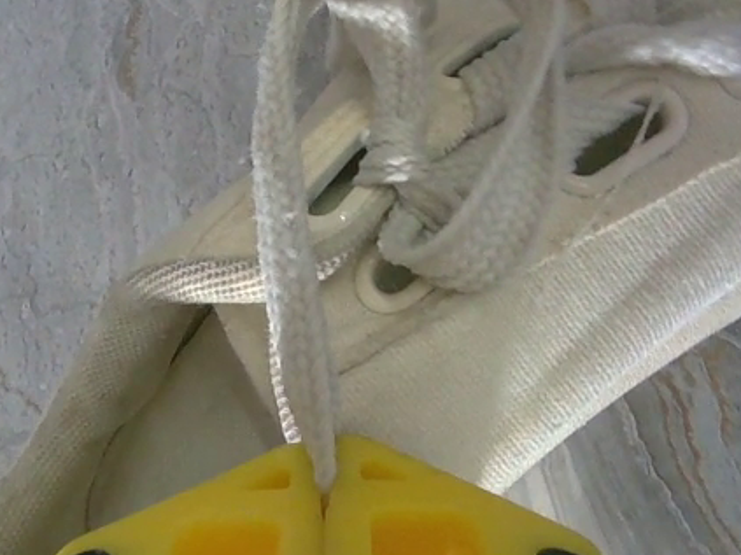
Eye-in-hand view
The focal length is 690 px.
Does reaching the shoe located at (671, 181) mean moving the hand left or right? Right!
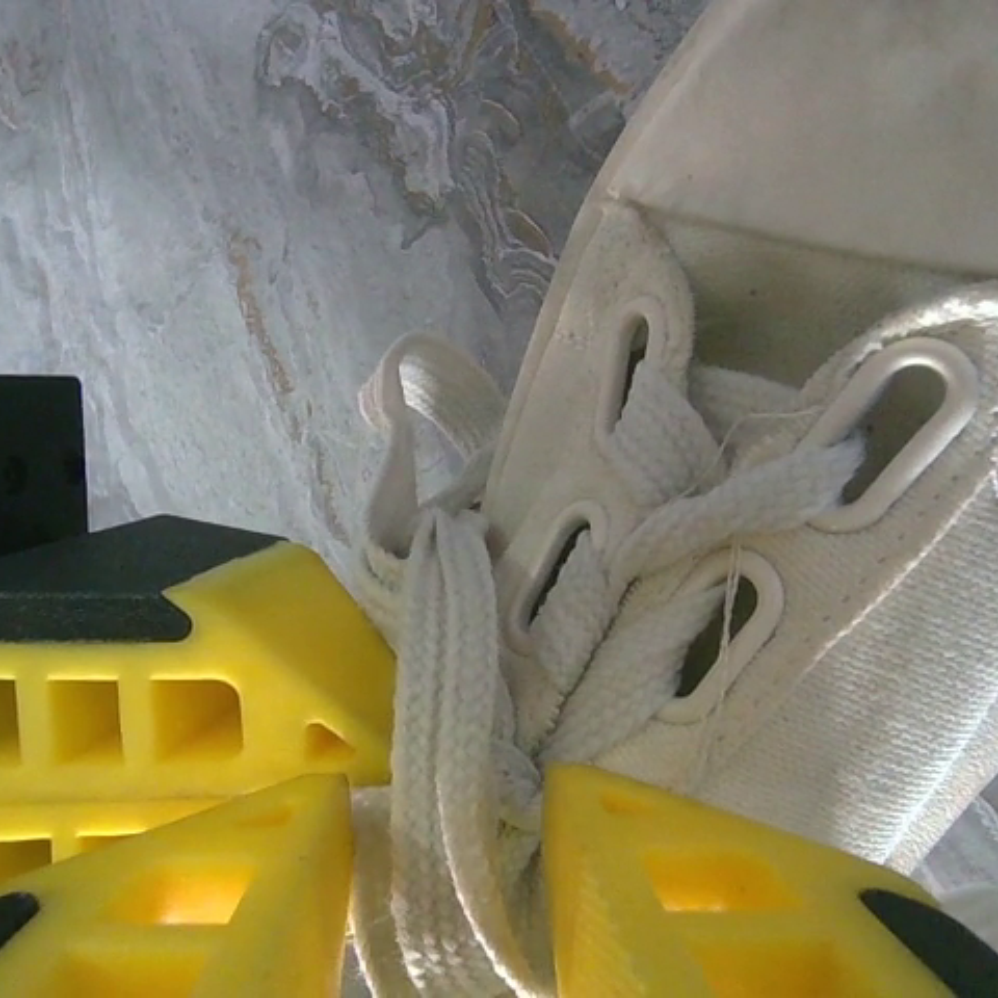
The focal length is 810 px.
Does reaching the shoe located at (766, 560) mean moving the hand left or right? Right!
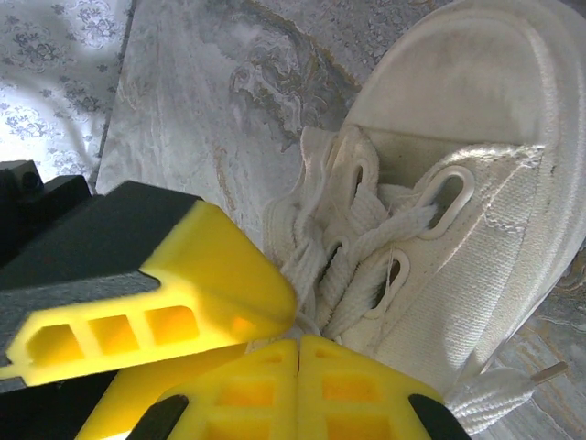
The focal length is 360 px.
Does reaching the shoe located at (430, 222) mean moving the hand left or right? Right!
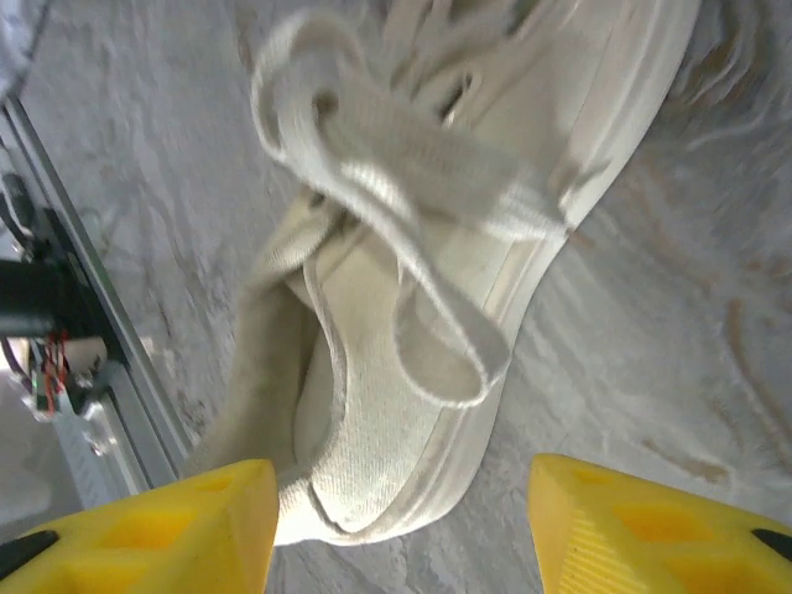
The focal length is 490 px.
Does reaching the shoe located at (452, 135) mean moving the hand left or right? Right!
